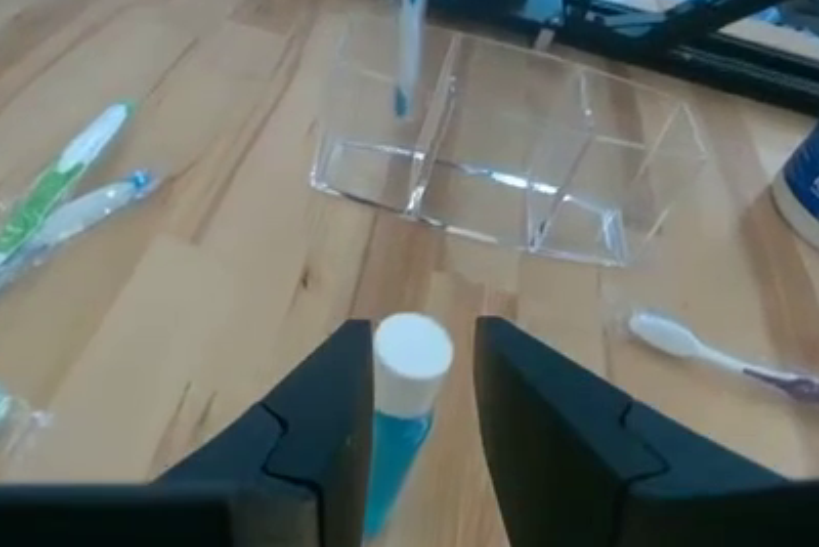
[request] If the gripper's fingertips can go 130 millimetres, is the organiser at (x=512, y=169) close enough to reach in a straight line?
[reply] no
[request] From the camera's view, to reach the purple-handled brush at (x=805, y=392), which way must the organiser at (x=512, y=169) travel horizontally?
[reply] right
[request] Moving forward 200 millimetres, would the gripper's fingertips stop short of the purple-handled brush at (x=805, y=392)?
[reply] no
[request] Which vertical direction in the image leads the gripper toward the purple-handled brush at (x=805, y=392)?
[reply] down
